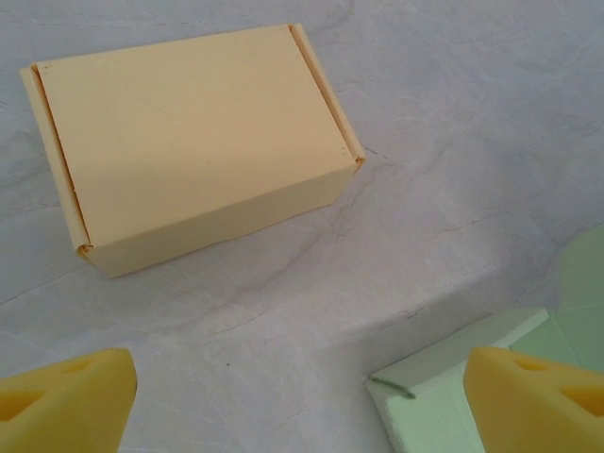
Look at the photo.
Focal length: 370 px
Judging by the image, how wide do you think the tan box is (inches)? No need to be exact. 6 in
What's the depth to the tan box (inches)? No need to be exact. 7 in
